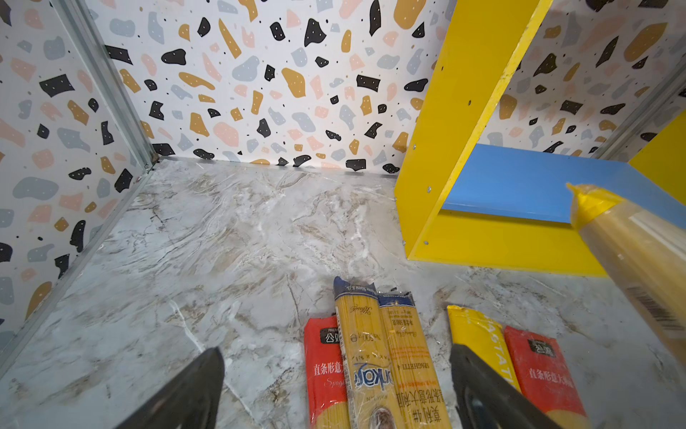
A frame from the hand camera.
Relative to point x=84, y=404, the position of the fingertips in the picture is higher.
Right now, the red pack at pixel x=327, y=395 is 240 mm from the gripper tips.
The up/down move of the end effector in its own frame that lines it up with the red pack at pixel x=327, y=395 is 212 mm down.
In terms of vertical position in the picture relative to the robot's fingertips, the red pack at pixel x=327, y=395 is further down.
